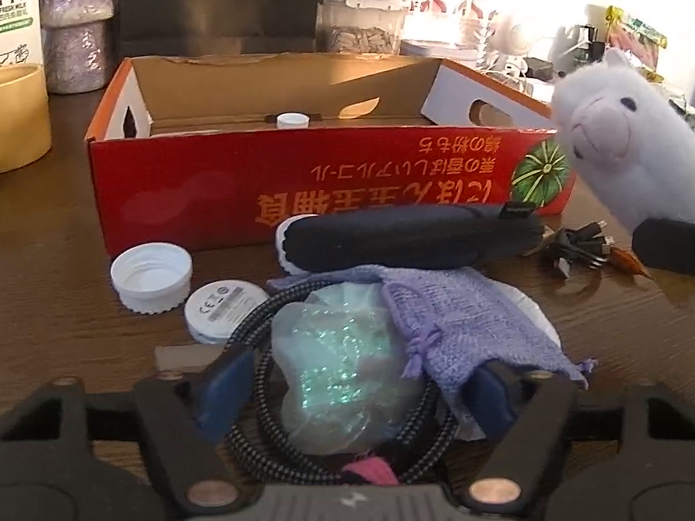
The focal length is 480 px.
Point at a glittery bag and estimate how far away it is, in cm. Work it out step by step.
Position in the image: (338, 370)
Edges: (285, 395), (404, 343)
Size in pixels = sqrt((404 - 285)^2 + (395 - 343)^2) = 130 px
Actual size ≈ 4.1 cm
Depth = focal length * actual size / size in pixels = 480 * 4.1 / 130 = 15.1 cm
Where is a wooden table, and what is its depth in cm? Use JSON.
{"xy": [2, 294], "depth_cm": 21.0}
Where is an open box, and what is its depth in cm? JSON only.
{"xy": [334, 183], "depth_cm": 26.8}
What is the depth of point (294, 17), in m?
0.574
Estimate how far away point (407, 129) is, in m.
0.265
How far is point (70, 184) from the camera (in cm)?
32.2
